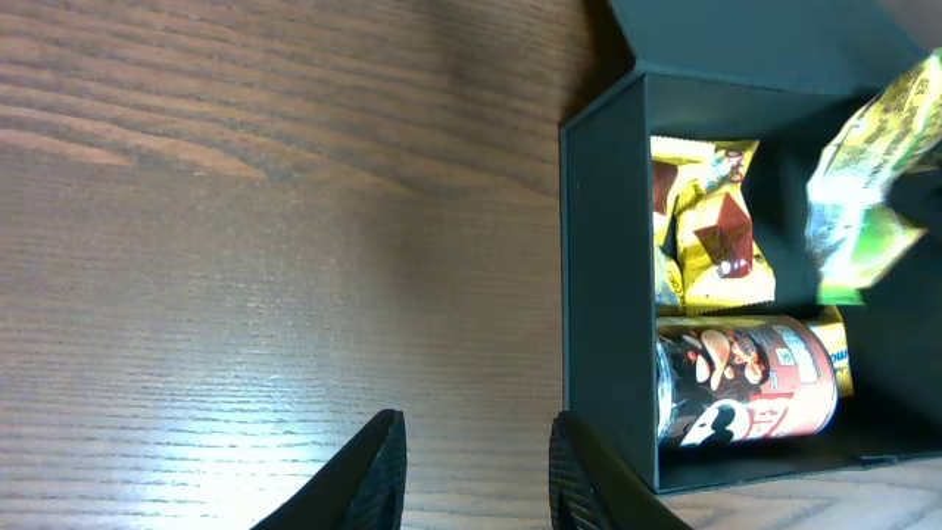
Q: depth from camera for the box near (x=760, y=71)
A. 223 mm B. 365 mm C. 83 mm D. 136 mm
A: A
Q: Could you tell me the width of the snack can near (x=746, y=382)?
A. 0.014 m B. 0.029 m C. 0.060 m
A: C
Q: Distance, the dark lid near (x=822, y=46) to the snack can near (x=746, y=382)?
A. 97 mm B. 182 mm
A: B
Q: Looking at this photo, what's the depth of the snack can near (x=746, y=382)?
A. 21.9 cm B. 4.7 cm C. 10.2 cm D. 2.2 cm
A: A
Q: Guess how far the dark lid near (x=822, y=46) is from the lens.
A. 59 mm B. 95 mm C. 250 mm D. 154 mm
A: C
